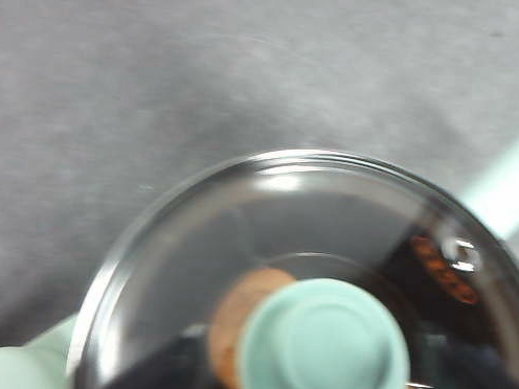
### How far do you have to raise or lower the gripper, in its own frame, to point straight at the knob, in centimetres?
Down 0.3 centimetres.

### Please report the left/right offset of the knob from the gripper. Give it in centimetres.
Right 0.2 centimetres.

